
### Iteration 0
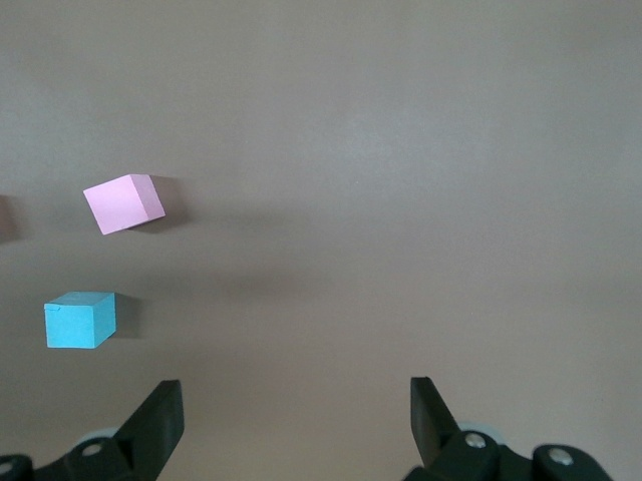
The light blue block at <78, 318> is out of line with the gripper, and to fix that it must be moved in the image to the right.

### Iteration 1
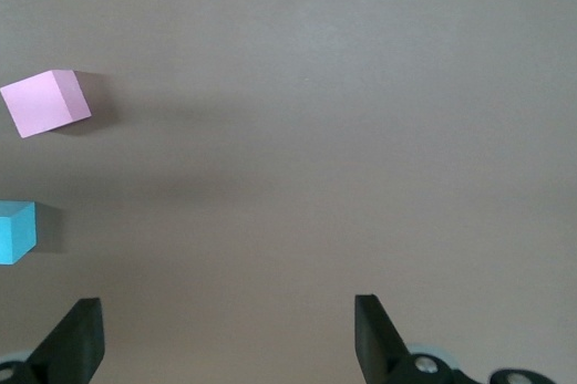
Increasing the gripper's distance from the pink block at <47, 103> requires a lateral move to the right.
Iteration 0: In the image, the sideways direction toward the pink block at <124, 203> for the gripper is left.
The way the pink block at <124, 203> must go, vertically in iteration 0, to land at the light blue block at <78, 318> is down.
